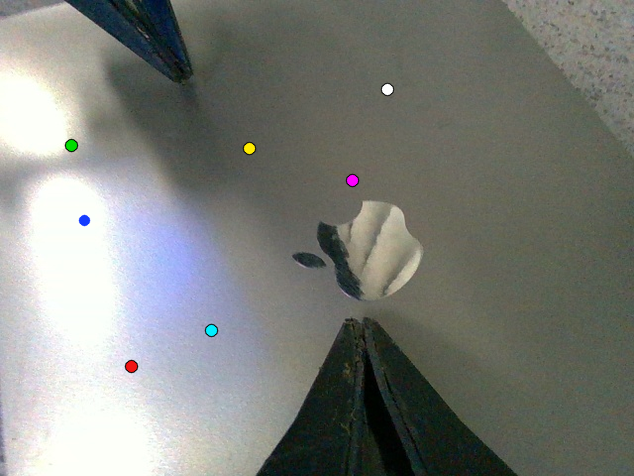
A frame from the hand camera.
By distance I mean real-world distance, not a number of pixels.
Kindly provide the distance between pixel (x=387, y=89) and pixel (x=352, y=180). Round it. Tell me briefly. I'd say 0.04 m.
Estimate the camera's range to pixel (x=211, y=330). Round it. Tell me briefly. I'd estimate 0.10 m.
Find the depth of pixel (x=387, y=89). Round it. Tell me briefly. 0.14 m, roughly.
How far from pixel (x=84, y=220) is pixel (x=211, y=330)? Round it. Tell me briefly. That's roughly 0.05 m.
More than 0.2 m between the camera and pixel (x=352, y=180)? No
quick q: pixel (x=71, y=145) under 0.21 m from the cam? Yes
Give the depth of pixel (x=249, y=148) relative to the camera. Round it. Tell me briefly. Pixel (x=249, y=148) sits about 0.13 m away.
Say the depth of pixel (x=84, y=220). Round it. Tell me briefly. About 0.11 m from the camera.
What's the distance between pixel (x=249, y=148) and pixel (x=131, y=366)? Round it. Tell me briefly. It comes to 0.07 m.
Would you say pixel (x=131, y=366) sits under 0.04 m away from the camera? No
